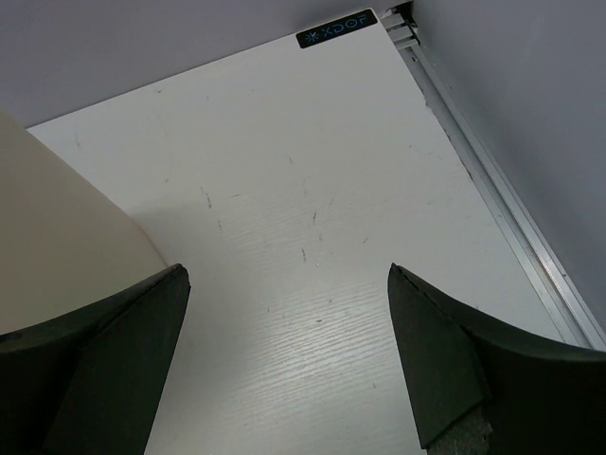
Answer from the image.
### Q: lateral offset of the metal rail at column 492, row 191 from the end effector's fingertips. Answer in centimetres. Leave out the unit. Positive means right.
20.2

### Along the approach direction, how far must the gripper still advance to reach the metal rail at column 492, row 191? Answer in centimetres. Leave out the unit.
19.6

